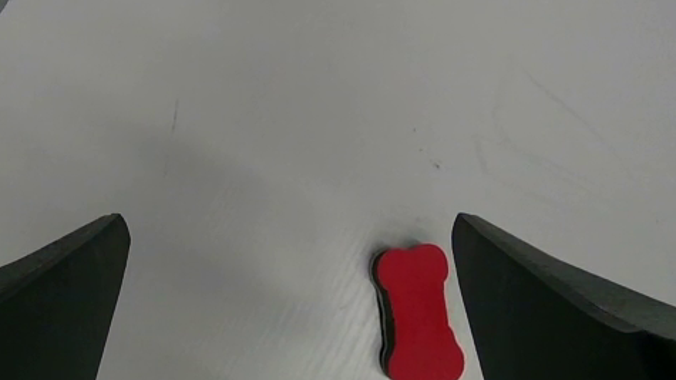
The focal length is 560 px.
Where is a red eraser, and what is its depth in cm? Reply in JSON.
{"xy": [420, 353], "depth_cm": 28.7}
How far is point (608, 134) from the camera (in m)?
0.332
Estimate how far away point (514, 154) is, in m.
0.325
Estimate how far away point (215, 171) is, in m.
0.310
